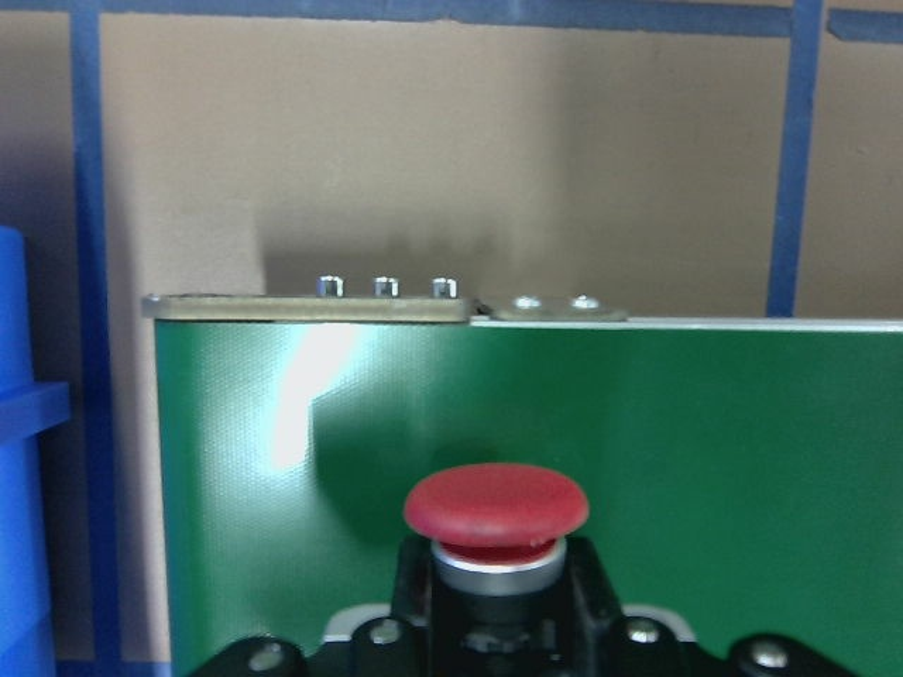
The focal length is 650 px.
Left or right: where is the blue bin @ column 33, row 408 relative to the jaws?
left
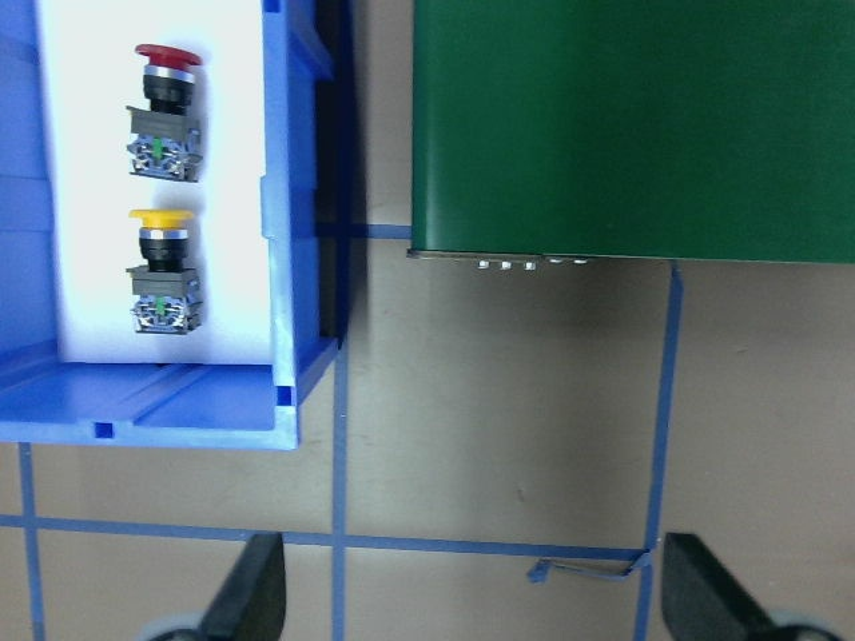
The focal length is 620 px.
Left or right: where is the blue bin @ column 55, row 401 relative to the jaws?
left
